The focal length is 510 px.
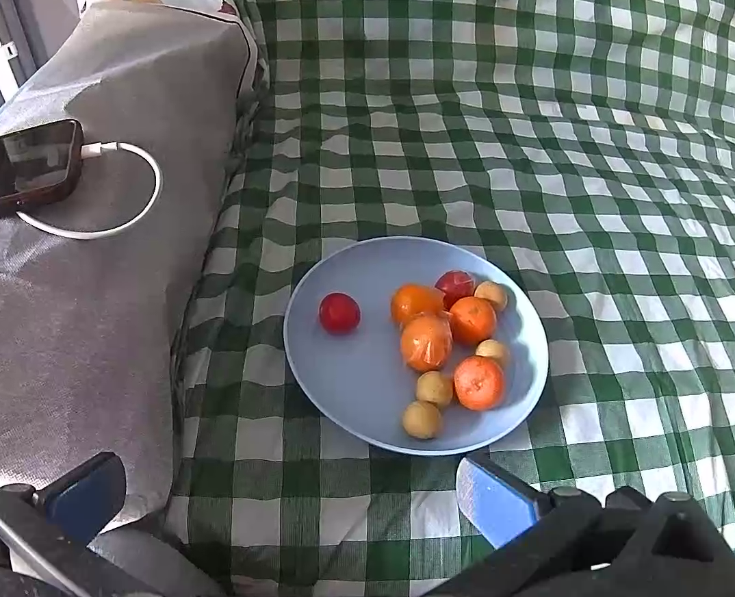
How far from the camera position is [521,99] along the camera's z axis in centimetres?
63.1

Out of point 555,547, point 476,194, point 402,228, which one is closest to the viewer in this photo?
point 555,547

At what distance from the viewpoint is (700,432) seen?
33.4cm

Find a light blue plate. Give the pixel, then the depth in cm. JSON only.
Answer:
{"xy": [364, 385], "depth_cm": 34.3}

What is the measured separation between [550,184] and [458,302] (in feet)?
0.790

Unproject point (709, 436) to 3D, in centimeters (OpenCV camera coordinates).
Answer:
(28.1, 10.2, 33.3)

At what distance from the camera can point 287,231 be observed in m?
0.440

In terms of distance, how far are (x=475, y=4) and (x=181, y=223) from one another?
1.646 feet

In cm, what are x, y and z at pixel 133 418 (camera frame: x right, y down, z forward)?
(-11.7, 6.0, 23.2)

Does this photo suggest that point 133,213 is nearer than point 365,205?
Yes

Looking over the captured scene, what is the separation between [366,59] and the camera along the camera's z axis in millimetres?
620

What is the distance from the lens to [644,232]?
48.8 centimetres

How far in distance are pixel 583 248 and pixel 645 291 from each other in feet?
0.243

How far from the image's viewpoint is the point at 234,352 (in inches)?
13.76

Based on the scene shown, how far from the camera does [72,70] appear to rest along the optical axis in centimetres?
33.6

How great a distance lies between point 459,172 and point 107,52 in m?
0.362

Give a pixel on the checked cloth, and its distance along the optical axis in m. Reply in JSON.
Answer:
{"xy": [617, 187], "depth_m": 0.532}

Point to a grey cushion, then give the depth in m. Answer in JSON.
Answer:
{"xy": [35, 317], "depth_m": 0.206}

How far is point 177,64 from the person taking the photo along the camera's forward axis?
36.9 cm

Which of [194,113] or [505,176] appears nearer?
[194,113]
